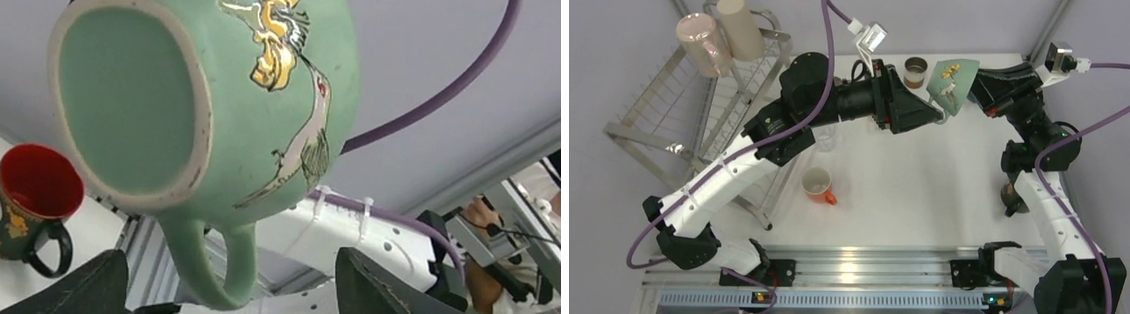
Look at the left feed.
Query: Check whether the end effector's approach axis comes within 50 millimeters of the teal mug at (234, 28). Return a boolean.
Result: false
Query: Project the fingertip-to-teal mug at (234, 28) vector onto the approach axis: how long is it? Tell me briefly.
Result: About 22 millimeters, forward only.
